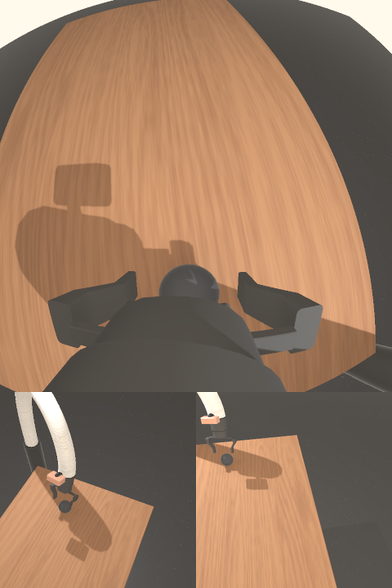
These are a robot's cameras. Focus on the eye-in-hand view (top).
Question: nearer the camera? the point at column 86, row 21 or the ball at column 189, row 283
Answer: the ball at column 189, row 283

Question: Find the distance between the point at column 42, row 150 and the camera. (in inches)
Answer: 10.9 in

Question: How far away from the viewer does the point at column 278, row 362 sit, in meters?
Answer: 0.176 m

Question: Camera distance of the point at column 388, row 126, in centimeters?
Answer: 137.6 cm

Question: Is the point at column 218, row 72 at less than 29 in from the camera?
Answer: yes

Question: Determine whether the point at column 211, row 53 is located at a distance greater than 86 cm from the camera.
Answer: no

